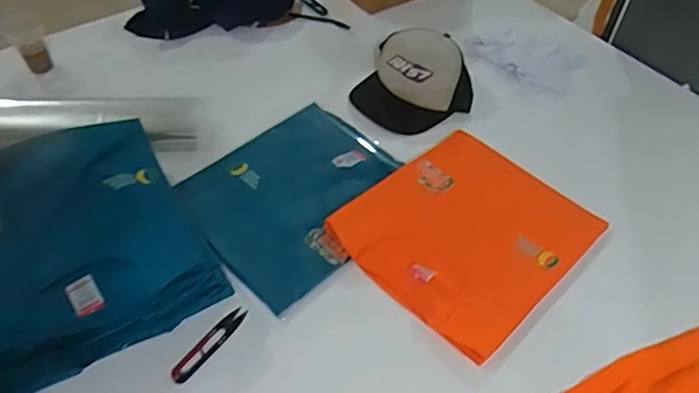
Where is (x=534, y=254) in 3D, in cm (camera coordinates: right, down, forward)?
(26.2, 8.2, 80.9)

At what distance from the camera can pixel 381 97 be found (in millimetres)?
1011

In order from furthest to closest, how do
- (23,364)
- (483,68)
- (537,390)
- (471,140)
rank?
(483,68) → (471,140) → (537,390) → (23,364)

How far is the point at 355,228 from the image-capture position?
0.81m

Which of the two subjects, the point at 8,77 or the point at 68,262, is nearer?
the point at 68,262

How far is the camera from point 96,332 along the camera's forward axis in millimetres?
649

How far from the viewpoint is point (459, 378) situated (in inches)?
27.41

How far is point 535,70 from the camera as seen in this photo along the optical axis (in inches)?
42.89

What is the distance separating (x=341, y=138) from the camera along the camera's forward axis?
0.94 meters

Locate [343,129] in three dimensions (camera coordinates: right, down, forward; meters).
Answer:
(-0.010, -0.114, 0.966)

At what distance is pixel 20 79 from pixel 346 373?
79.7cm

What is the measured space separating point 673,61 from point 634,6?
0.410 ft

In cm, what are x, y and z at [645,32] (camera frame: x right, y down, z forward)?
(55.6, -30.7, 107.0)

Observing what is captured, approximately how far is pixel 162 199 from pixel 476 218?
44.8cm

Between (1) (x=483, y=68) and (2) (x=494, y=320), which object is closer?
(2) (x=494, y=320)

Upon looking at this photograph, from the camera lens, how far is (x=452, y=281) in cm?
77.2

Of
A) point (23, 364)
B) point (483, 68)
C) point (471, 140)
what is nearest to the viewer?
point (23, 364)

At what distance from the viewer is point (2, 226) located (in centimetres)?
70.3

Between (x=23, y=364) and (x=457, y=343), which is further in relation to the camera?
(x=457, y=343)

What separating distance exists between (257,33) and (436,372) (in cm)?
77.3

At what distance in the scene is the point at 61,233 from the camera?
0.71 m

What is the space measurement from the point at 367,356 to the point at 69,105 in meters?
0.64

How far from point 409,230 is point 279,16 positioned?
0.61m
